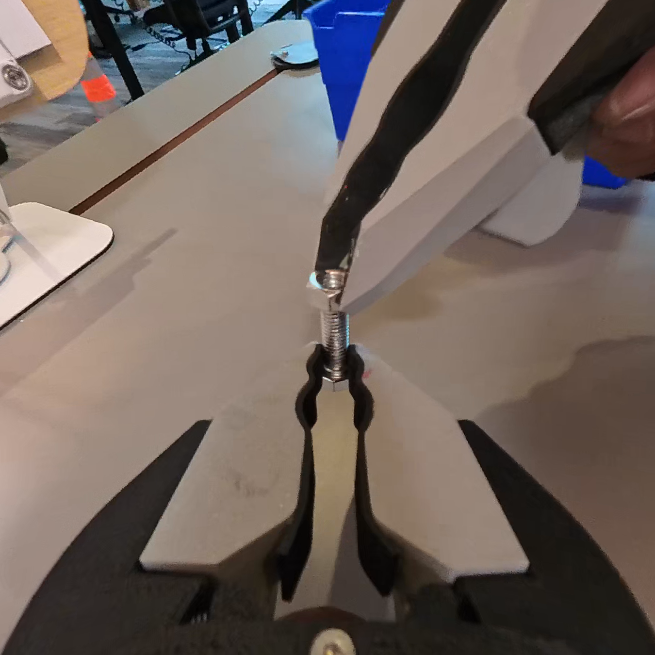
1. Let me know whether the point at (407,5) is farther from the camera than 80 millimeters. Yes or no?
yes
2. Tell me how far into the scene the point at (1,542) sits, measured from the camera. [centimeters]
18.6 centimeters
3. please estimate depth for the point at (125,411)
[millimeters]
233 millimeters
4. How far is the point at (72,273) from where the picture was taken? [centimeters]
33.9 centimeters
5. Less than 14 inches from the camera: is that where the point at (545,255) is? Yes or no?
yes
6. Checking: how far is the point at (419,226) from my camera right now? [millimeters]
102 millimeters
